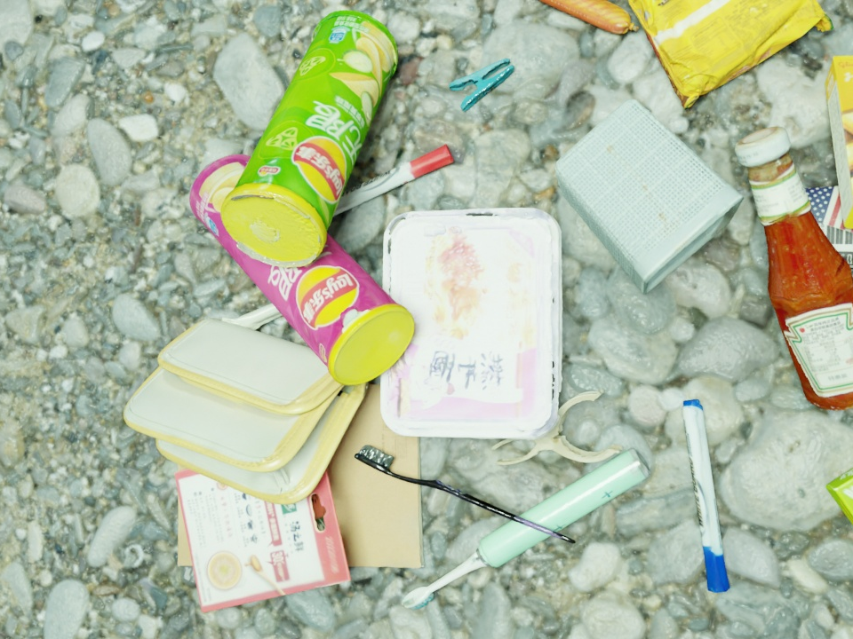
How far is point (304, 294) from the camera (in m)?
0.587
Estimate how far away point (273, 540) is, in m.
0.627
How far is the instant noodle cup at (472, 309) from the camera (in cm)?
63.6
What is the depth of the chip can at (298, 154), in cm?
60.6
